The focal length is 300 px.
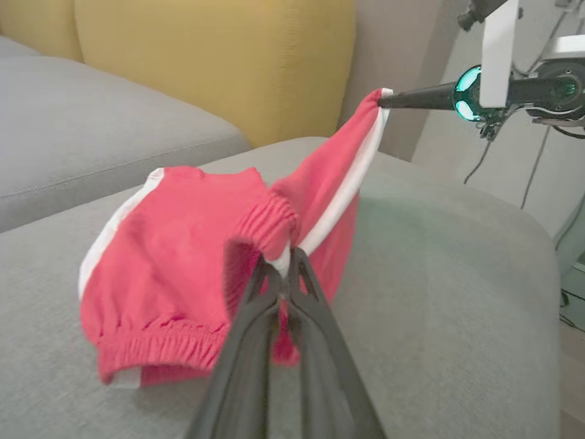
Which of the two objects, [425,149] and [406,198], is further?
[425,149]

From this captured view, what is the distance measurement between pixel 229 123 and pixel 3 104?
468 millimetres

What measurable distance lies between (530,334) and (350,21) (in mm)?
780

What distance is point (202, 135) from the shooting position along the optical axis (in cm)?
63.3

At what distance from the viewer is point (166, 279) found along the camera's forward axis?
0.211 m

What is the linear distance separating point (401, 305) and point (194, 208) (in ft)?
0.730

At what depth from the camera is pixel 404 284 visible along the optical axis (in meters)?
0.281

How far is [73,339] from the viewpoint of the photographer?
183 millimetres

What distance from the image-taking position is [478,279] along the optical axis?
1.043 feet

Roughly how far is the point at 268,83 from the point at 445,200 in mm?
469

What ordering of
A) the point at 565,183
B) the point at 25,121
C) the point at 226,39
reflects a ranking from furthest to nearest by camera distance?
the point at 565,183 → the point at 226,39 → the point at 25,121

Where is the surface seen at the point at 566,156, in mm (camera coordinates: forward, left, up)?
(851, -778, 180)

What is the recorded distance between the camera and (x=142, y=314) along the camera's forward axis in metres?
0.170

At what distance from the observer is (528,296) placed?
320mm

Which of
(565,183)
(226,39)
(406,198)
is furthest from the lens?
(565,183)

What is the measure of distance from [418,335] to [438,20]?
2.612 ft

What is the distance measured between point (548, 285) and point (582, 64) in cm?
24.5

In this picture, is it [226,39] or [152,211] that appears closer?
[152,211]

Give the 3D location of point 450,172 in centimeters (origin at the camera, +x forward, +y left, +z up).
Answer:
(105.4, -54.8, 16.1)

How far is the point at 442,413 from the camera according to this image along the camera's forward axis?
0.193 meters

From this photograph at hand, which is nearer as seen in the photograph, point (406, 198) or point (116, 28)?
point (406, 198)

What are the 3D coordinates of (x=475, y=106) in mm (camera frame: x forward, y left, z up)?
(268, -161, 99)

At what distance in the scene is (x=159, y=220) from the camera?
11.31 inches
